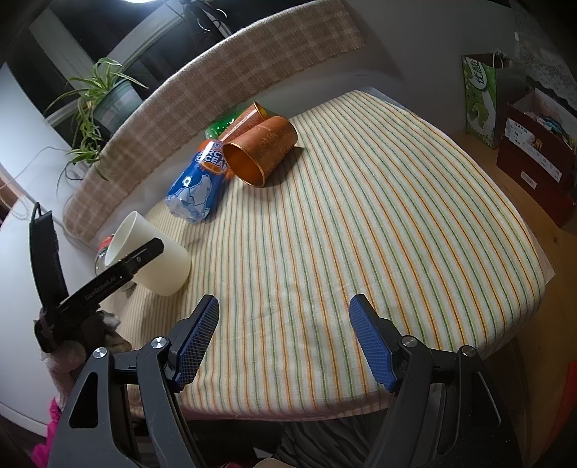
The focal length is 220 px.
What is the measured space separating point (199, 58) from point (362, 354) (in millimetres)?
470

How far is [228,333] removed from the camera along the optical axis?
0.610ft

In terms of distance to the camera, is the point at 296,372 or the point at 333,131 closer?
the point at 296,372

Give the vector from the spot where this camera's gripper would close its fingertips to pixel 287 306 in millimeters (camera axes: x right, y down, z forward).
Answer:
(2, 19, 46)

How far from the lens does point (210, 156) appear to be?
29.8 centimetres

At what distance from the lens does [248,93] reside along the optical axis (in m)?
0.35

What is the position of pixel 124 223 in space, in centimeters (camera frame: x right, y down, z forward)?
(-20.2, -2.1, 22.8)

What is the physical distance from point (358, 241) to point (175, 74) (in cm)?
41.9

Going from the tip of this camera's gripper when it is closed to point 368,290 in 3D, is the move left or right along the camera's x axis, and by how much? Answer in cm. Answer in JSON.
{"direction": "right", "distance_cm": 6.1}

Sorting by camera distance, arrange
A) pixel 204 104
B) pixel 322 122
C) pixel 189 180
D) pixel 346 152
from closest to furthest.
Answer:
pixel 346 152
pixel 189 180
pixel 322 122
pixel 204 104

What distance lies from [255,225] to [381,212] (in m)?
0.13

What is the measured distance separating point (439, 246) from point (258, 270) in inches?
6.40

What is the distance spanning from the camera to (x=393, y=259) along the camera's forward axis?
15.4 centimetres

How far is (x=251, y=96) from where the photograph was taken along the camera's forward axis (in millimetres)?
353

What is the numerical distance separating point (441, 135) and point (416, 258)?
0.512 feet

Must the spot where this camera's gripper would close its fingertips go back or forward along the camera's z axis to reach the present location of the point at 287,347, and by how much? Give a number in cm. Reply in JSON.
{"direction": "forward", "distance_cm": 2.7}

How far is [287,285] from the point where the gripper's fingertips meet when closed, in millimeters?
57

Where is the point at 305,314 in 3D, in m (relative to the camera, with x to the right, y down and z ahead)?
(0.017, 0.058, 0.165)

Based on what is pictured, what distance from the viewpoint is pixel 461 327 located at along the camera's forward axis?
103 mm

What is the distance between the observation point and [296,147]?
0.30 m

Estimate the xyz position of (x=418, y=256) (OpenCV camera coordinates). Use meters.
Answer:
(0.101, 0.012, 0.144)

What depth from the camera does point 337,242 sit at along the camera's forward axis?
0.19 meters

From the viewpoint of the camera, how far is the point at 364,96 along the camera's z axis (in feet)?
0.96

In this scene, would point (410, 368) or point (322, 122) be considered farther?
point (322, 122)

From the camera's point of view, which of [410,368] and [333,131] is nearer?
[410,368]

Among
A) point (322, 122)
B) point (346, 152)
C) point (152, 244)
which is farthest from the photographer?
point (322, 122)

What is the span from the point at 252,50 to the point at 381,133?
0.27 metres
